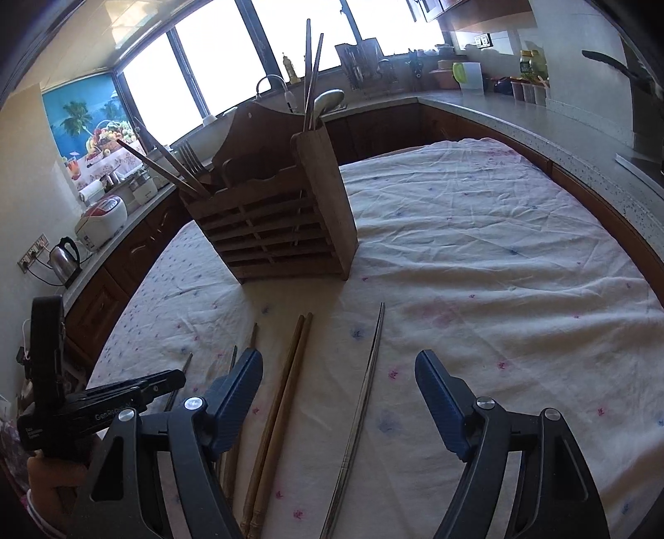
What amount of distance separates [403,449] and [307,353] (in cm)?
10.4

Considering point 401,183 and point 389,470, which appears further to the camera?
point 401,183

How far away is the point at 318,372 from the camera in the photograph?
181 millimetres

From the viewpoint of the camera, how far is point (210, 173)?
0.242 metres

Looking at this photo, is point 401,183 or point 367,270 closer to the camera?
point 367,270

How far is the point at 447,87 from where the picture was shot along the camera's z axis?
1.049 meters

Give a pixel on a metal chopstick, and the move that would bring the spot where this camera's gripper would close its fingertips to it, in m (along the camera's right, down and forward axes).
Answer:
[367,382], offset (0.020, 0.030, 0.035)

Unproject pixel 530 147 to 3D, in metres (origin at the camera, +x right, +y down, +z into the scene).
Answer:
(0.338, -0.240, 0.301)

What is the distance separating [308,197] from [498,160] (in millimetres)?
370

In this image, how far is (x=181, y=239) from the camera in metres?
0.512

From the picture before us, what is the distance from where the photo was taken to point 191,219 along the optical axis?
1376 mm

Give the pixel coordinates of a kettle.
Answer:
(64, 257)

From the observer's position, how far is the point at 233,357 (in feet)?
0.698

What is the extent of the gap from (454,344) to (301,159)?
0.558 ft

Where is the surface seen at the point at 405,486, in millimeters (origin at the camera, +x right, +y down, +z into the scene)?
(38, 113, 107)

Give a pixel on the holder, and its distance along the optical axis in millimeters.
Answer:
(274, 224), 217 millimeters

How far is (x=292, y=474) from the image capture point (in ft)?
0.423

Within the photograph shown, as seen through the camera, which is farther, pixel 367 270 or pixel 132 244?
pixel 132 244

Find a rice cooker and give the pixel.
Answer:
[102,220]

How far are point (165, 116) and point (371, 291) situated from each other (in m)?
2.489

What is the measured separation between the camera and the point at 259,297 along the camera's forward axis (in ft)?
0.867
